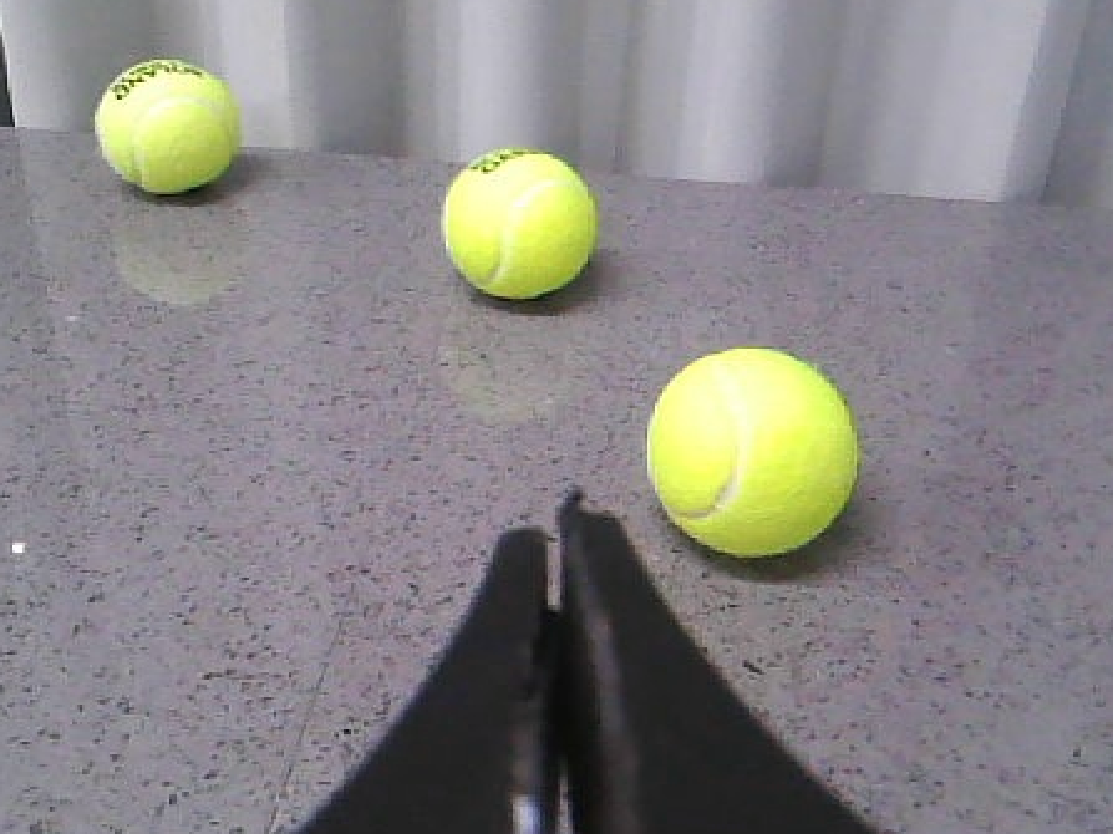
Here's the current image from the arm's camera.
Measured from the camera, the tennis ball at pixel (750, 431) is 36.9 cm away.
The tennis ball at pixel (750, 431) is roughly 6.5 cm across.
